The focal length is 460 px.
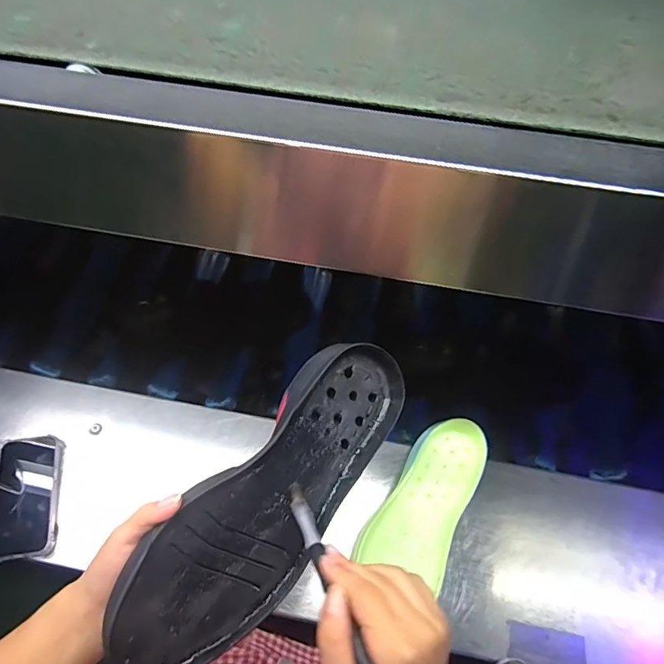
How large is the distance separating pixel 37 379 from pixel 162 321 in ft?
0.67

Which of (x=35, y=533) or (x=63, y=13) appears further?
(x=35, y=533)

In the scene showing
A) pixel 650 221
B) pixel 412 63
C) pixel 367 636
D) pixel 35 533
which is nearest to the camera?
pixel 367 636

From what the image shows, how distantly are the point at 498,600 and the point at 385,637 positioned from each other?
0.37m

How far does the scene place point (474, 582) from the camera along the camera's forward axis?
54.2 centimetres

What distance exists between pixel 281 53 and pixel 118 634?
40.7cm

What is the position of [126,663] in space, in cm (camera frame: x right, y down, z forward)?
(-13.8, 22.2, 26.8)

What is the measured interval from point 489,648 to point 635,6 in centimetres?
61.5

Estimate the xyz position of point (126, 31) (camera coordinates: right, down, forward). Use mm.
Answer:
(-150, -210, 349)

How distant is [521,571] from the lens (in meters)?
0.55

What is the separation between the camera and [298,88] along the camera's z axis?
322 millimetres

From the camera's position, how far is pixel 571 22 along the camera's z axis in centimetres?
39.7

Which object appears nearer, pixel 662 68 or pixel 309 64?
pixel 309 64

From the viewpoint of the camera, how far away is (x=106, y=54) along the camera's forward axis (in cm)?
33.0

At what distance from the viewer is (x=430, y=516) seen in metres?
0.55

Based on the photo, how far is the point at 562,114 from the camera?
1.084ft

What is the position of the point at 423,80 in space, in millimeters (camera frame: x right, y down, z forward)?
(56, -160, 337)

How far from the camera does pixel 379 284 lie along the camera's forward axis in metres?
0.85

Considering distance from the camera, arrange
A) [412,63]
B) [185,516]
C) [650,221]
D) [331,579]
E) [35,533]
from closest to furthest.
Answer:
[331,579], [185,516], [412,63], [35,533], [650,221]

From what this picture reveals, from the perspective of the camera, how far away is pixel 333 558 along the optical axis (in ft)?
0.97

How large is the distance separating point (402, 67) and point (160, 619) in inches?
16.28

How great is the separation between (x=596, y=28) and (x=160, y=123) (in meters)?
0.33

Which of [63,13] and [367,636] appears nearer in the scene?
[367,636]
